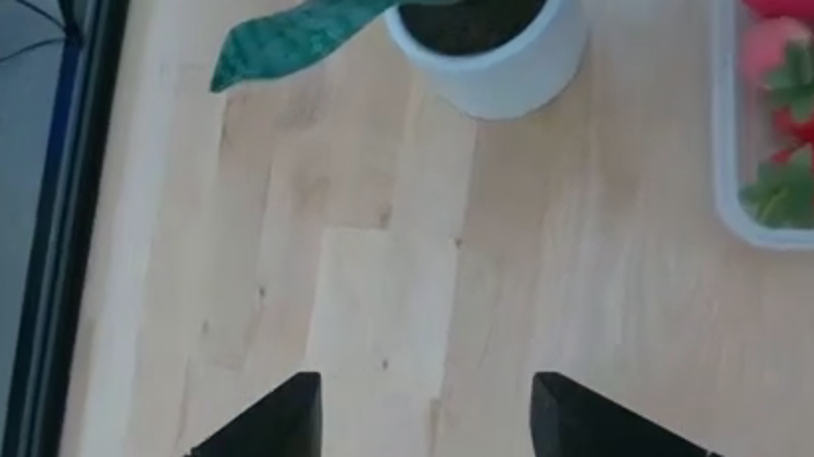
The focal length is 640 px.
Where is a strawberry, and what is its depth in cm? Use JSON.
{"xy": [797, 188], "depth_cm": 28.8}
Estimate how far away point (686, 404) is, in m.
0.323
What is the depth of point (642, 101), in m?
0.345
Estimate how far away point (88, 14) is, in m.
0.502
